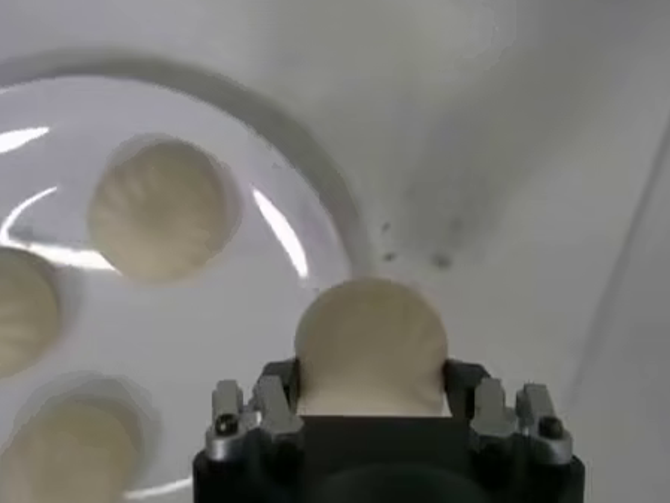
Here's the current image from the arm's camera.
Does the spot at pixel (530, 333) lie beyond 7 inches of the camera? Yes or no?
yes
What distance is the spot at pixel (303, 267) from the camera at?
approx. 13.7 inches
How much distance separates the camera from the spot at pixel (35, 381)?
approx. 13.0 inches
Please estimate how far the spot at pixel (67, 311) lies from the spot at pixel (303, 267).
approx. 6.2 inches
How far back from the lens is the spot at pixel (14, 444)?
approx. 12.3 inches
